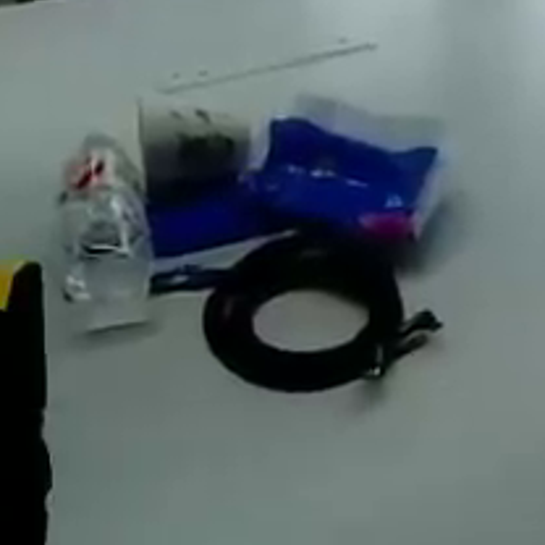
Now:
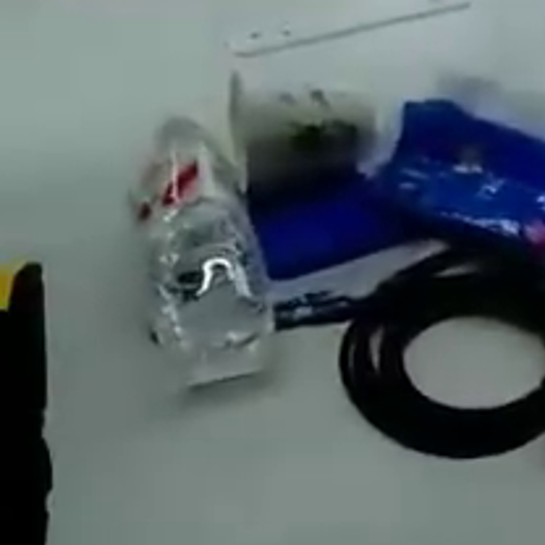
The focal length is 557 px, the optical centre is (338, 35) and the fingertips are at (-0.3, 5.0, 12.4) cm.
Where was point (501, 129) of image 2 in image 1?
[350, 142]
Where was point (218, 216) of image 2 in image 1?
[117, 202]
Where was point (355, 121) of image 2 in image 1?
[232, 135]
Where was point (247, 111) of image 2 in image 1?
[147, 125]
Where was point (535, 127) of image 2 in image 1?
[381, 140]
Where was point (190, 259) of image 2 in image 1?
[94, 235]
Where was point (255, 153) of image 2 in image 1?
[152, 158]
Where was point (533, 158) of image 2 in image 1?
[375, 165]
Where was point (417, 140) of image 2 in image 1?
[283, 151]
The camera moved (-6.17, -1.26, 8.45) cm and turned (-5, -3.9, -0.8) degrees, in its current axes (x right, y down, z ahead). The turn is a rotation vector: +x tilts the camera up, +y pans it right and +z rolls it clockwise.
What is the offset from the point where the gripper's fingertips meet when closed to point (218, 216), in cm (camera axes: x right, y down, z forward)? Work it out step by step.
Same point in image 1: (117, 202)
Lens distortion: too large to triangulate
Depth ≈ 24.8 cm
Right of the camera ≈ -5.6 cm
Down from the camera ≈ 8.5 cm
From the fingertips = (right, down, depth) − fingertips = (-5.6, 8.5, 24.8) − (-0.3, 5.0, 12.4) = (-5.3, 3.5, 12.4) cm
Between the fingers? no
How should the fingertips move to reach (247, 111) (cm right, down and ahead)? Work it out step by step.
Same point in image 1: (147, 125)
Lens distortion: too large to triangulate
Depth ≈ 30.6 cm
Right of the camera = (x − centre x) × depth ÷ focal length = (247 − 338) × 30.6 ÷ 557 = -5.0 cm
Down from the camera = (y − centre y) × depth ÷ focal length = (111 − 35) × 30.6 ÷ 557 = 4.2 cm
From the fingertips = (right, down, depth) − fingertips = (-5.0, 4.2, 30.6) − (-0.3, 5.0, 12.4) = (-4.7, -0.8, 18.2) cm
Between the fingers? no
